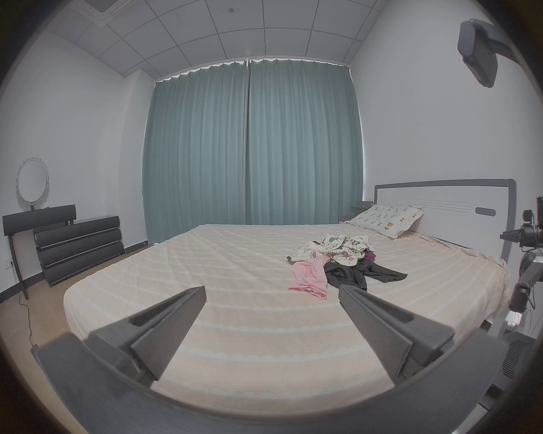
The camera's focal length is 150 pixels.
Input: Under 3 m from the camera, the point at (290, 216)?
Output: Yes
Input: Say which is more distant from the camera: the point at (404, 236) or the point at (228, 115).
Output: The point at (228, 115) is further away.
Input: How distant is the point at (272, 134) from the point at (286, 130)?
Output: About 0.20 m.
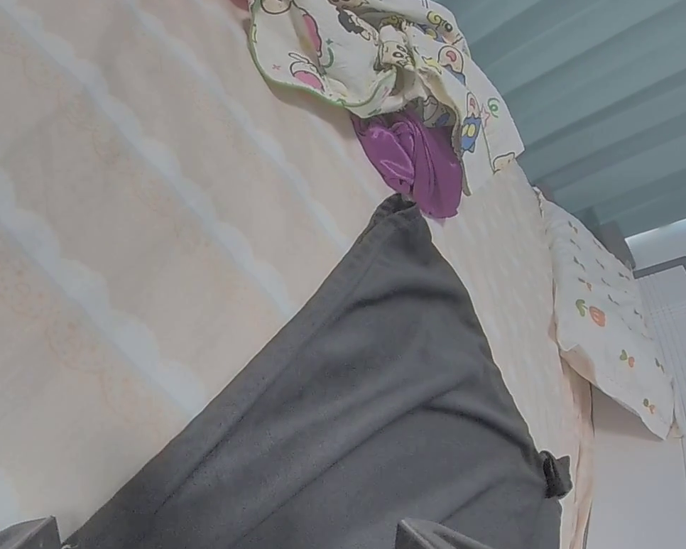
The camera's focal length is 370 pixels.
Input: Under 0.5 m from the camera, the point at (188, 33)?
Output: Yes
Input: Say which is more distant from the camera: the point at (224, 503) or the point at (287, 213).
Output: The point at (287, 213) is further away.
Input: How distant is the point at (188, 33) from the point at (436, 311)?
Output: About 0.28 m.
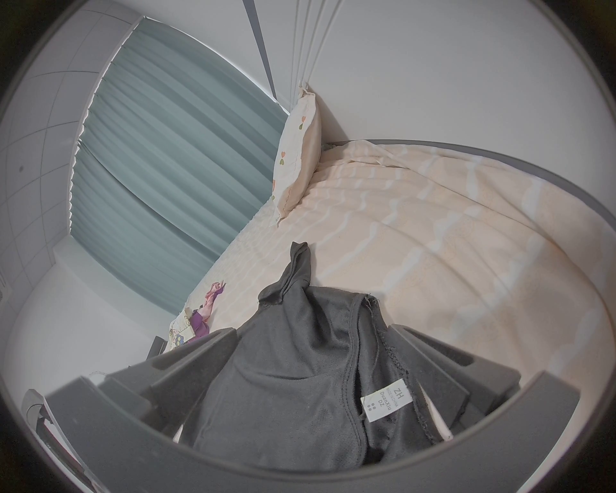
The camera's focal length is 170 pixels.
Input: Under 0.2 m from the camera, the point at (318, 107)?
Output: No
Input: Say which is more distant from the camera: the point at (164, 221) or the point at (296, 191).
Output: The point at (164, 221) is further away.
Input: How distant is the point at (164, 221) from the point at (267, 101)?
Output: About 1.57 m.
